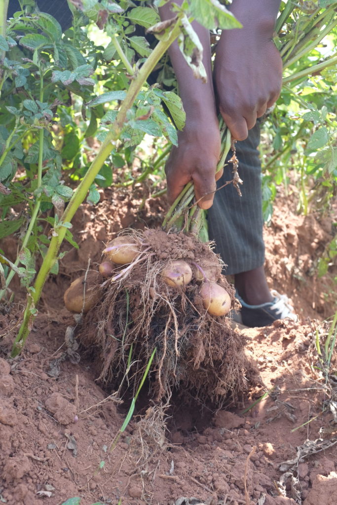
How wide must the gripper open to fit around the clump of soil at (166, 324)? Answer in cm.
About 27 centimeters across.
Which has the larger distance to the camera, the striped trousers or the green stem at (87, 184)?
The farther one is the striped trousers.
